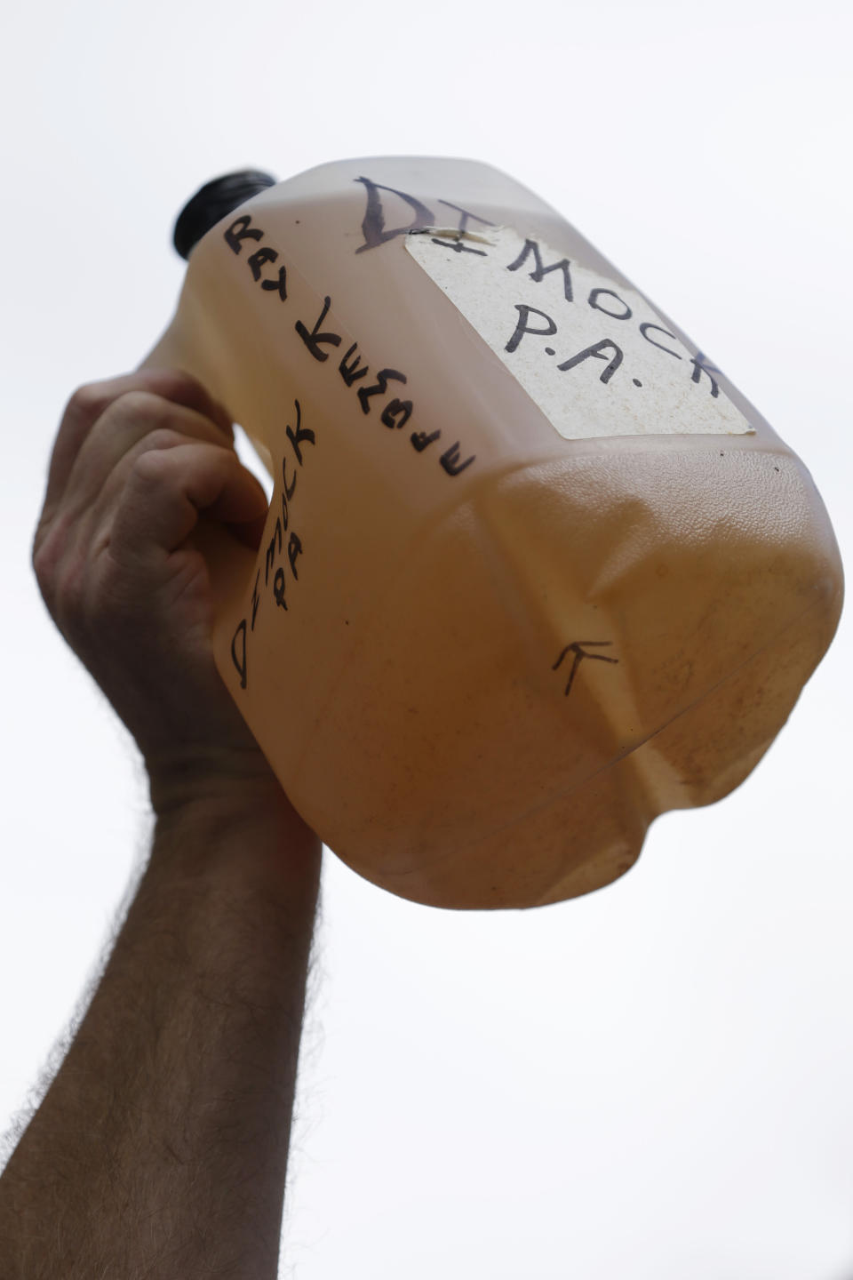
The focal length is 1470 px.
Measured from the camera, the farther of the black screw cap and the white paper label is the black screw cap.
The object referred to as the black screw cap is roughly 37 mm long.
